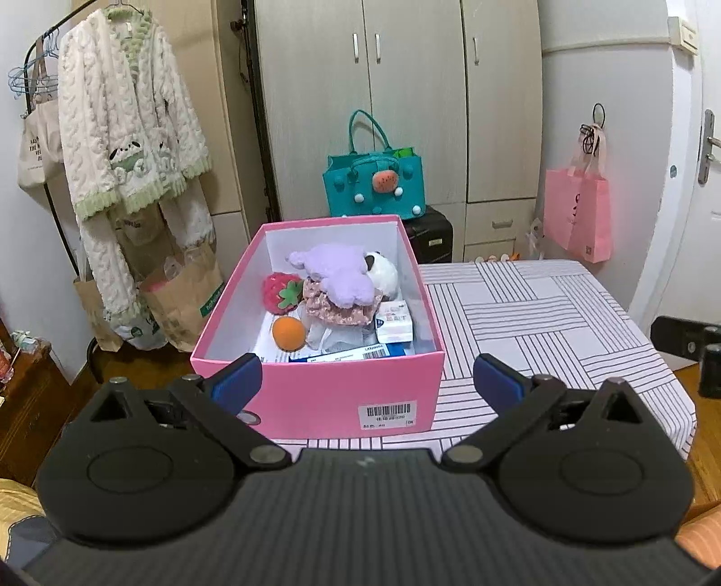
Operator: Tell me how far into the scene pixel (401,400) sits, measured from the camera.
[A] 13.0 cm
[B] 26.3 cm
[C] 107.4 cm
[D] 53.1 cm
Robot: [B]
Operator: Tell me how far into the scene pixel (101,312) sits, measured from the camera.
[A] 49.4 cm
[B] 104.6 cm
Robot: [B]
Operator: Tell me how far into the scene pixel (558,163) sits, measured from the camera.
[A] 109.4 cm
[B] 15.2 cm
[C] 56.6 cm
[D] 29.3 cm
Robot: [A]
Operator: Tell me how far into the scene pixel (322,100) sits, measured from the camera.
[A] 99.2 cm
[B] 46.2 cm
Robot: [A]
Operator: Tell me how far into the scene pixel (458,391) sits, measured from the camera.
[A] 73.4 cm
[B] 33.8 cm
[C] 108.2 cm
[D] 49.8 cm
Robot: [B]
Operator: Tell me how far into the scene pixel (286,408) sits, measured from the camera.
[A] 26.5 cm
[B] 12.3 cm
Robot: [A]
